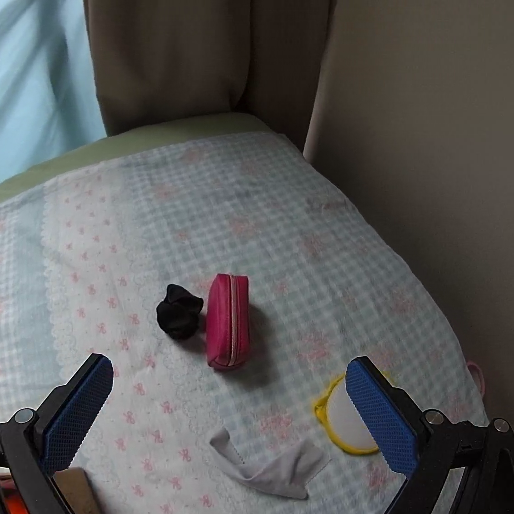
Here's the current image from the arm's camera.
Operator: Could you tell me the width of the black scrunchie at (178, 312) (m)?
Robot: ~0.051 m
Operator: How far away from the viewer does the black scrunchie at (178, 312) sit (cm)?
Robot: ~31.7 cm
